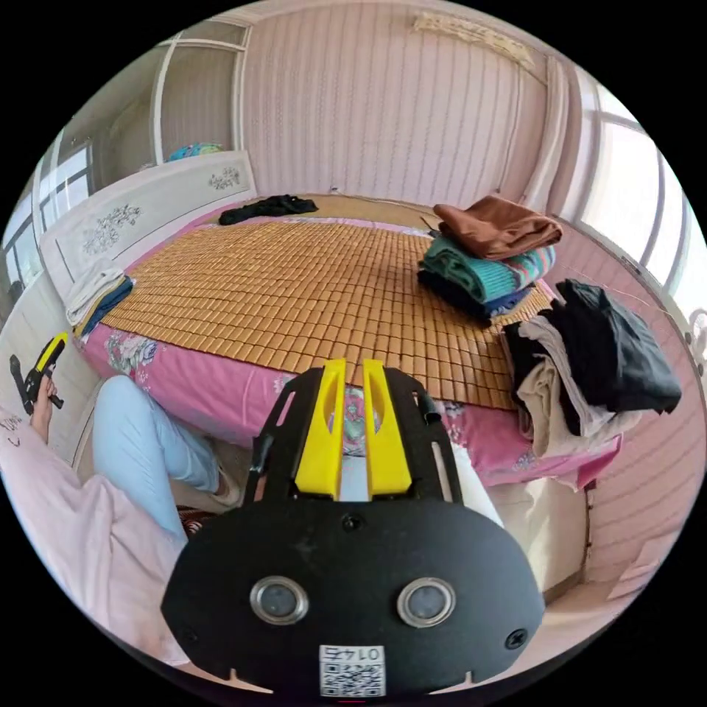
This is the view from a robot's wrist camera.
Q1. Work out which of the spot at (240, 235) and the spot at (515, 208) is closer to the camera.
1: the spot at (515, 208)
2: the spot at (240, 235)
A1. 1

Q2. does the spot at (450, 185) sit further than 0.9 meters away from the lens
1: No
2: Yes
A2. 2

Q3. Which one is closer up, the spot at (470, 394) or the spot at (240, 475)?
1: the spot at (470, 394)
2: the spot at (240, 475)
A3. 1

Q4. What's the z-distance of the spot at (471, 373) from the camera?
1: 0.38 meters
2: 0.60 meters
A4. 1

